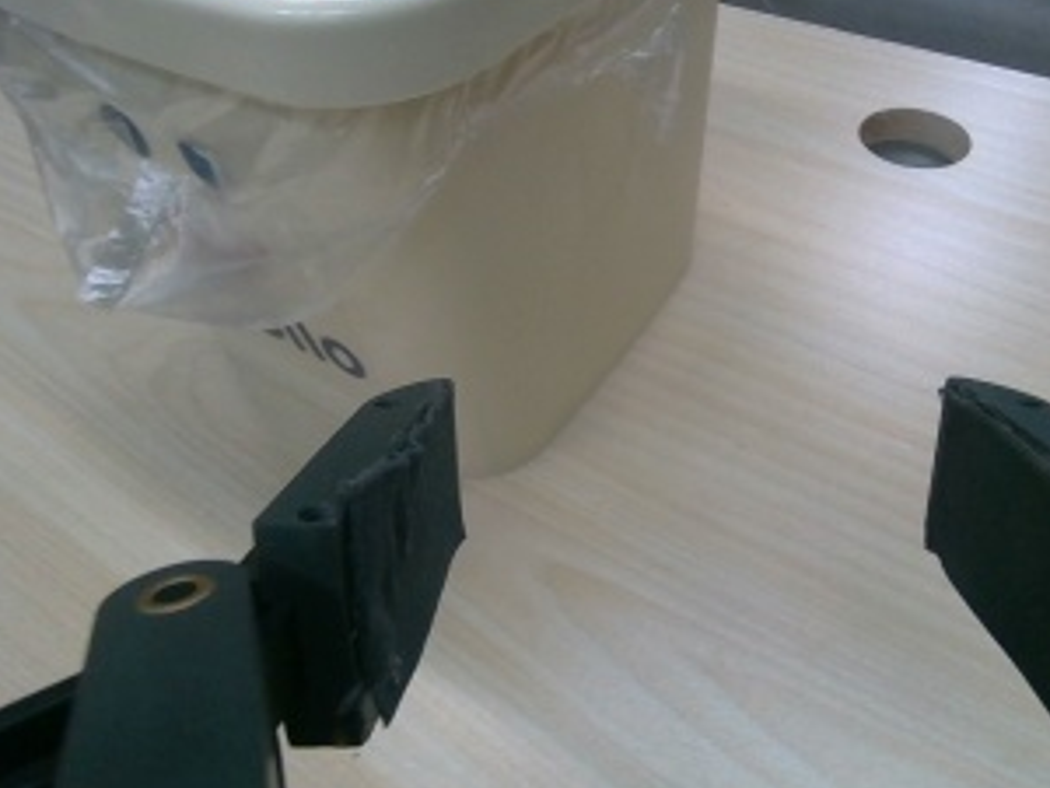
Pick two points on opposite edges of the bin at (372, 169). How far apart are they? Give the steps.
Actual span: about 18.3 cm
Edges: (54, 213), (694, 213)
Span in the image = 694 - 54 = 640 px
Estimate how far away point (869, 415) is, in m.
0.25
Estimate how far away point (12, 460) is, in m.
0.25
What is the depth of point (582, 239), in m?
0.20
